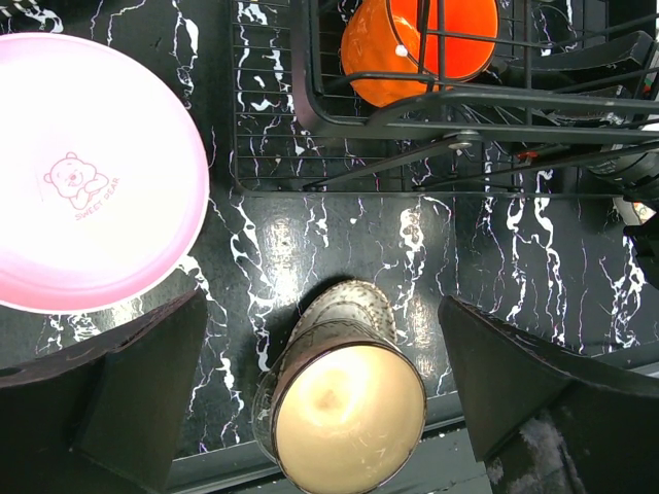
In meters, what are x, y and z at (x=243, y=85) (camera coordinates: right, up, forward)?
(-0.075, 0.142, 0.345)

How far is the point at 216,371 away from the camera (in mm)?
357

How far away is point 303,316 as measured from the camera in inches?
14.18

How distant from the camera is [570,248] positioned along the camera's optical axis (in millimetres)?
470

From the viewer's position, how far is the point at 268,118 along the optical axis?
13.92 inches

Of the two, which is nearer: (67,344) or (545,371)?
(545,371)

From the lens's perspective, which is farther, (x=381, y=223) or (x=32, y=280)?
(x=381, y=223)

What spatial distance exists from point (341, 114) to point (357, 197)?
78 mm

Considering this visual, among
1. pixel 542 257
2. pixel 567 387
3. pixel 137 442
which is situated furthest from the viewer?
pixel 542 257

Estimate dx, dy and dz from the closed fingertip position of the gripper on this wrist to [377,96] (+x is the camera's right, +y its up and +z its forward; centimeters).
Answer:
(3.8, 14.0, 16.4)

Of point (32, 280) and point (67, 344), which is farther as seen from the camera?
point (67, 344)

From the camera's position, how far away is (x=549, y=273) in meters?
0.463

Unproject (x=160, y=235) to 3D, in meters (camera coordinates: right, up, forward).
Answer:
(-0.139, 0.013, 0.325)

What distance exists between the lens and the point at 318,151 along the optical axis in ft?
1.213

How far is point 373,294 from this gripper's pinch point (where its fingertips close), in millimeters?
239

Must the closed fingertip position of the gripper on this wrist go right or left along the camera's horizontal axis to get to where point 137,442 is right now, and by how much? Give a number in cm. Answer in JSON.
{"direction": "left", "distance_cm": 4.4}

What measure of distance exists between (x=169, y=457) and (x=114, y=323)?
0.253 m

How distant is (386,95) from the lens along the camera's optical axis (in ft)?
0.995

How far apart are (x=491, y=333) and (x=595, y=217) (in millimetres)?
467

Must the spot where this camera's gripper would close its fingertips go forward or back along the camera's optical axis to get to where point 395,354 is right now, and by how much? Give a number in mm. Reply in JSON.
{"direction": "forward", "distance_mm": 170}

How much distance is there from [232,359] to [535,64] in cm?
34.0

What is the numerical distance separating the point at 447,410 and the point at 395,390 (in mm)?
132

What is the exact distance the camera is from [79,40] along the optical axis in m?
0.281

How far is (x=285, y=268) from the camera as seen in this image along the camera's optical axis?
36.9 centimetres

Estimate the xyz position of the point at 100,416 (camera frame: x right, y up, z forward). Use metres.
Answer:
(-0.045, -0.032, 0.077)

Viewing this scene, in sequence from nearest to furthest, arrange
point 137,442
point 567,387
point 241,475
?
point 567,387 → point 137,442 → point 241,475

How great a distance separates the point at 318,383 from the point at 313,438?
46mm
